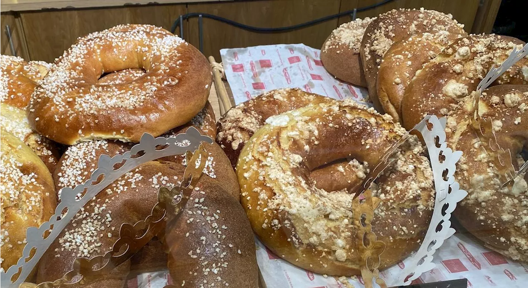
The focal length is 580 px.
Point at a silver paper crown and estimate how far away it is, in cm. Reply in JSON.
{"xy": [441, 197], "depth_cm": 71.1}
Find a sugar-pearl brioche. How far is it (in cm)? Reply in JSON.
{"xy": [124, 101], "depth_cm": 82.7}
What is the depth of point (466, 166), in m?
0.779
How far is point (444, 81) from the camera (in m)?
0.906
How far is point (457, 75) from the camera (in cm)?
90.5
